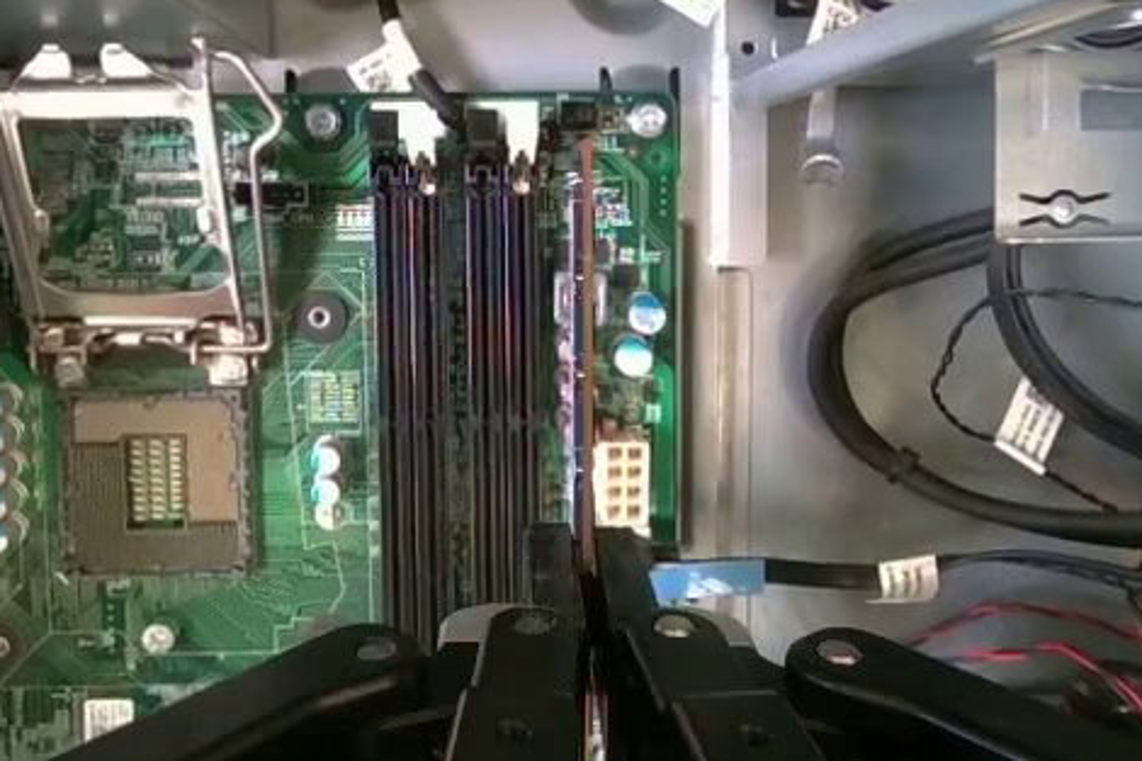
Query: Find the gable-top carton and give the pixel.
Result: I can't see the gable-top carton here.
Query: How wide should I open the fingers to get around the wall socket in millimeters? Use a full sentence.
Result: No wall socket in view, so I can't say.
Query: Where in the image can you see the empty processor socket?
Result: (x=154, y=480)
